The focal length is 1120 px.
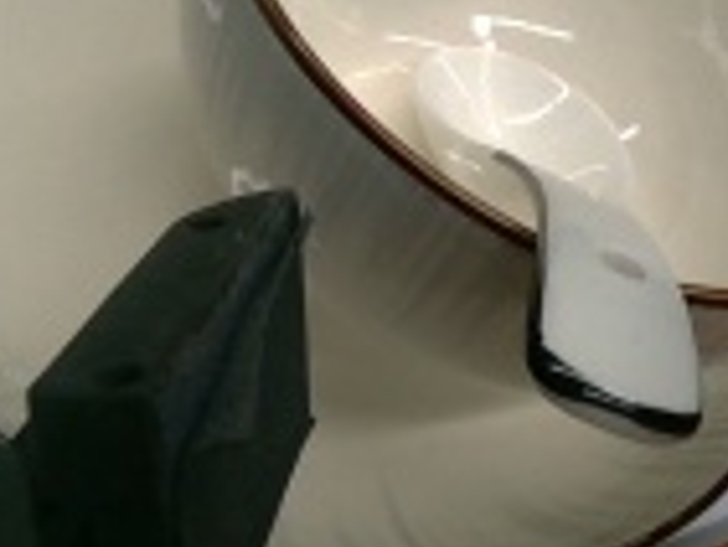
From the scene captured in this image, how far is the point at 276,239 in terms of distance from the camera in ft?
0.30

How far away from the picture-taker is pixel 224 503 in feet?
0.27

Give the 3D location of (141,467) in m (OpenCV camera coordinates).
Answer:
(-0.013, 0.012, 0.071)

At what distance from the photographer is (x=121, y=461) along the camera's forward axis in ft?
0.23

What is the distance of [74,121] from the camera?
237 millimetres

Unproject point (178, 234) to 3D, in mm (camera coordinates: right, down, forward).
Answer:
(-14, -3, 92)

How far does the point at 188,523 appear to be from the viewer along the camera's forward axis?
75mm

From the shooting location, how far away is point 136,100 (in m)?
0.24

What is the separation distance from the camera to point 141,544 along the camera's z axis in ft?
0.24

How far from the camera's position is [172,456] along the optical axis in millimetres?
72

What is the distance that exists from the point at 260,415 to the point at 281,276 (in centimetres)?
1.1

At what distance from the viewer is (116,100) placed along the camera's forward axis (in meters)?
0.24

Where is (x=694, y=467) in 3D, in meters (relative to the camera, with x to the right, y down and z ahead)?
(0.057, 0.033, 0.188)

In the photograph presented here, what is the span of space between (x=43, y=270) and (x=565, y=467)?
0.330ft
